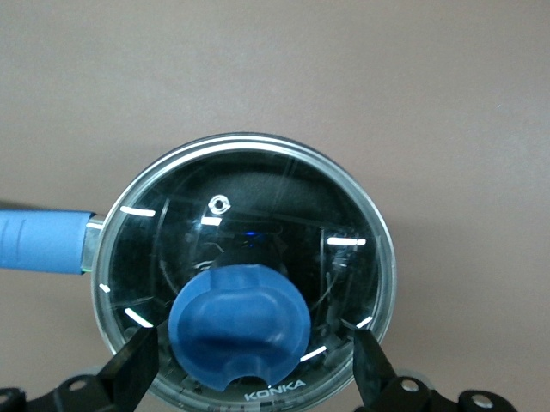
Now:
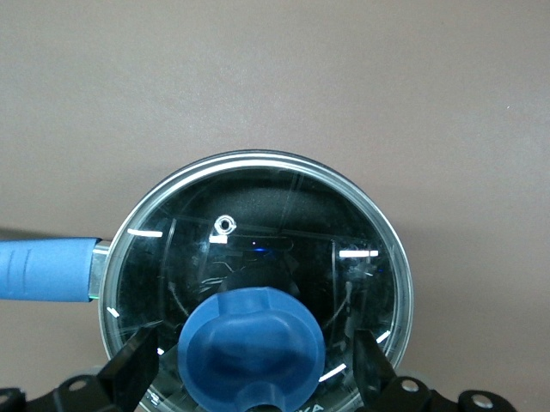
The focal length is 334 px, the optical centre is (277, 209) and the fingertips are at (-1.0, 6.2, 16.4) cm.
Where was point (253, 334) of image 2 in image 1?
[242, 309]
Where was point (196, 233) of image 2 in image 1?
[191, 211]
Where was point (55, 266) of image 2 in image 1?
[49, 237]
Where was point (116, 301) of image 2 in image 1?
[108, 275]
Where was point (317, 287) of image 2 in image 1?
[304, 272]
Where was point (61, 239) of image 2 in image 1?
[55, 212]
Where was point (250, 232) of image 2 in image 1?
[242, 215]
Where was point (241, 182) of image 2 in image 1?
[236, 165]
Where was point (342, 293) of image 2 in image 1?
[328, 276]
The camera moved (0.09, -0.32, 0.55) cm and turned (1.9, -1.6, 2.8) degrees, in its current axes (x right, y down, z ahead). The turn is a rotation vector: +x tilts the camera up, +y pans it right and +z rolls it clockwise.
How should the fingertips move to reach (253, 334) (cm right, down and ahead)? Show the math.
In image 1: (242, 309)
Lens distortion: small
Without the rotation = (242, 309) rotated by (-1.9, 1.6, -2.8) degrees = (256, 322)
Shift in y = 322 - 334 = -12 px
Pixels from centre = 322 - 209 = 113 px
Depth = (focal length × move down - pixels from centre × move ahead) / shift = (334 × (-0.32) - 113 × 0.55) / (-12) = (-106.88 - 62.15) / (-12) = -169.03 / (-12) = 14.1 cm
Right of the camera = (x - centre x) × depth / focal length = (253 - 277) × 14.1 / 334 = -1.0 cm
Down from the camera = (y - centre y) × depth / focal length = (334 - 209) × 14.1 / 334 = 5.3 cm
Offset = (right, down, depth) - fingertips = (-1.0, 5.3, 14.1) - (-1.0, 6.2, 16.4) = (0.0, -0.9, -2.3) cm
Between the fingers? maybe
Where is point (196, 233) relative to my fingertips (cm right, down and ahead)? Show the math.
In image 1: (191, 211)
Lens distortion: small
Without the rotation = (191, 211) rotated by (-1.9, 1.6, -2.8) degrees = (201, 226)
Shift in y = 226 - 233 = -7 px, too small to triangulate
Depth by eye ≈ 18.1 cm
Right of the camera = (x - centre x) × depth / focal length = (196 - 277) × 18.1 / 334 = -4.4 cm
Down from the camera = (y - centre y) × depth / focal length = (233 - 209) × 18.1 / 334 = 1.3 cm
Offset = (right, down, depth) - fingertips = (-4.4, 1.3, 18.1) - (-1.0, 6.2, 16.4) = (-3.4, -4.9, 1.7) cm
Between the fingers? no
